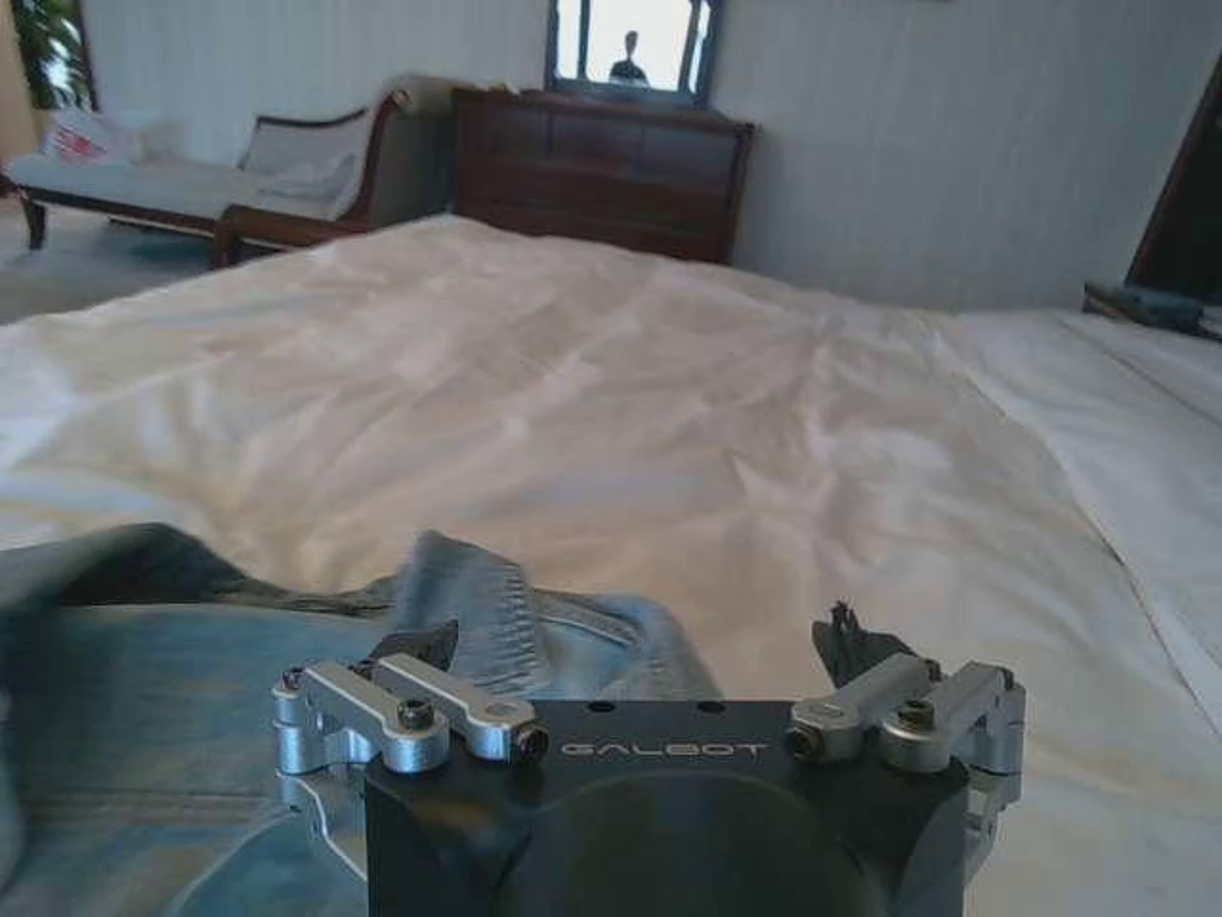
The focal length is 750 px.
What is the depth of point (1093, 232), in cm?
297.4
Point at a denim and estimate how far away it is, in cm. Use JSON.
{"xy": [146, 650], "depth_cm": 33.4}
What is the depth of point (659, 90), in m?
3.11
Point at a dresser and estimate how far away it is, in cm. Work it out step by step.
Pixel: (634, 176)
Edges: (456, 147), (741, 192)
Apparent size = sqrt((741 - 456)^2 + (192 - 147)^2) = 289 px
True size: about 113.3 cm
Distance from the camera = focal length * true size / apparent size = 750 * 113.3 / 289 = 294.0 cm
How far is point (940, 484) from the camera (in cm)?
63.3
